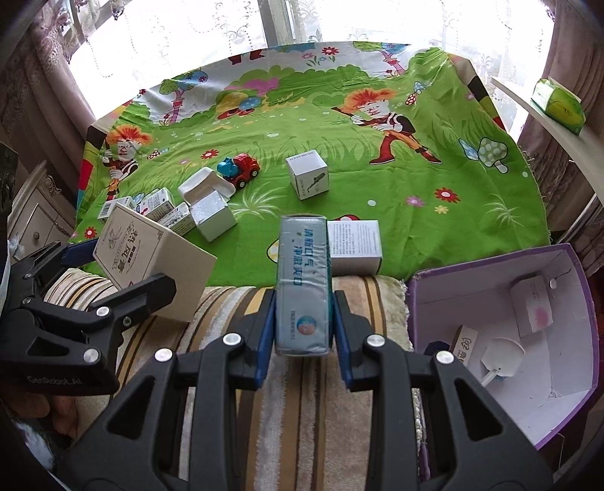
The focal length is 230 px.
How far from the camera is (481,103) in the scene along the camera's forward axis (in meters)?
0.26

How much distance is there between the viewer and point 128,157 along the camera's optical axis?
0.43 metres

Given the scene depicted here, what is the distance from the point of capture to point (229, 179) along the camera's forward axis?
31.1 centimetres

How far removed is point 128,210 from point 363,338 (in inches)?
6.58

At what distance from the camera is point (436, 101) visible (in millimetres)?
331

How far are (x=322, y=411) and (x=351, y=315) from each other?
0.06m

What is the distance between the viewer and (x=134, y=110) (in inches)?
17.72

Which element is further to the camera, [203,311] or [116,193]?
[116,193]

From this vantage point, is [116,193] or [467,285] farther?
[116,193]

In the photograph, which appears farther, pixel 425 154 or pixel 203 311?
pixel 425 154

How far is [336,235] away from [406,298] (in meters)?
0.09

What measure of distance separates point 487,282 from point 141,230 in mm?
368

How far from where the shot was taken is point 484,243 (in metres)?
0.21

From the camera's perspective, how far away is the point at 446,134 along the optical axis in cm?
29.4

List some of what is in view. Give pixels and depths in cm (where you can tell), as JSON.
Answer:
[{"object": "small white box", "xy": [532, 306]}, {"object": "purple bin", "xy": [566, 408]}, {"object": "striped towel", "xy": [294, 408], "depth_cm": 9.5}, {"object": "cloth", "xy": [415, 211], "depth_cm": 25.3}, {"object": "white cube box", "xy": [307, 176], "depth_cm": 26.4}, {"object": "beige box", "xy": [150, 257], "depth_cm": 10.9}]

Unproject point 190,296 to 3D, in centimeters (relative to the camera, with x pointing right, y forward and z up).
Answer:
(-7.6, 13.6, -4.0)

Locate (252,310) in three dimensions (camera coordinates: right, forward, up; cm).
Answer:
(-3.6, 15.1, -5.2)

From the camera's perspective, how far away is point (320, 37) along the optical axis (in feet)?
1.56
